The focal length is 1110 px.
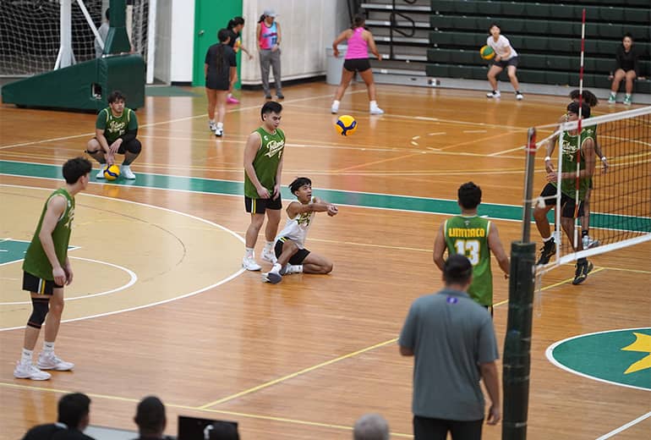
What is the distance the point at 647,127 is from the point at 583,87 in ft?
18.8

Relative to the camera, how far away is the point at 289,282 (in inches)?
488

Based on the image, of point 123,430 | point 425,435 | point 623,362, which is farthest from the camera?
point 623,362

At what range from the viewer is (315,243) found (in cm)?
1396

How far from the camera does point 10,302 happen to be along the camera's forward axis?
36.6 ft

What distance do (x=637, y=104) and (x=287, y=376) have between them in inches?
909

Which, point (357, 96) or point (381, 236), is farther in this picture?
point (357, 96)

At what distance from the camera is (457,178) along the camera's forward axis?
18.5m

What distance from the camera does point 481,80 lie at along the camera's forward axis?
32.4 meters

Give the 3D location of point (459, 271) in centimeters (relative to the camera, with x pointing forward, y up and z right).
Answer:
(611, -28, 74)

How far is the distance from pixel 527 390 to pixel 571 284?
19.4ft

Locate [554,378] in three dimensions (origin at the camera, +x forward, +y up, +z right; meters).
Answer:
(9.48, -1.35, 1.95)

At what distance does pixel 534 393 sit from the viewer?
9.09 metres

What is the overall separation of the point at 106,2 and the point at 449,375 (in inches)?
880

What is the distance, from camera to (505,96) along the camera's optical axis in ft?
102

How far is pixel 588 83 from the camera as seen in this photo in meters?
31.3

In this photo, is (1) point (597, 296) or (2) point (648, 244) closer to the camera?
(1) point (597, 296)

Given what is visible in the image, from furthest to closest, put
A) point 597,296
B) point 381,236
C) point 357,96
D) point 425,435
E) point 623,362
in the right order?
point 357,96, point 381,236, point 597,296, point 623,362, point 425,435

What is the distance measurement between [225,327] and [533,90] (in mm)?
22909

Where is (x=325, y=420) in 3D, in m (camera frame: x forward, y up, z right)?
(8.30, -1.49, 0.00)

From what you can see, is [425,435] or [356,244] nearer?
[425,435]

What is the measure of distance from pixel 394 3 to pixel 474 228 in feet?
86.4

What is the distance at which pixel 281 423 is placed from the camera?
818 cm
